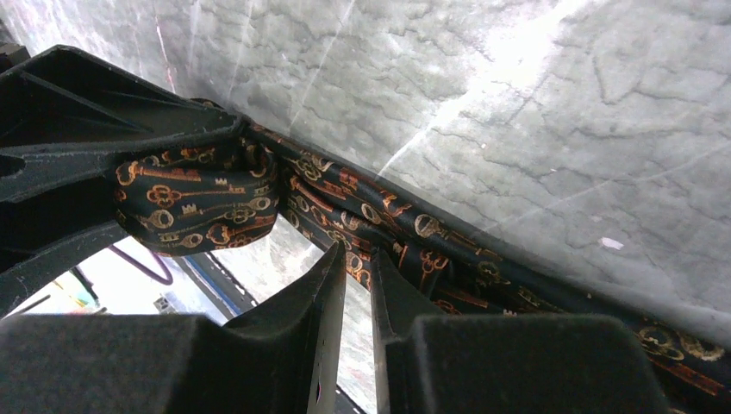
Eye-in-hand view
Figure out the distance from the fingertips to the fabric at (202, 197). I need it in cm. 6.5 centimetres
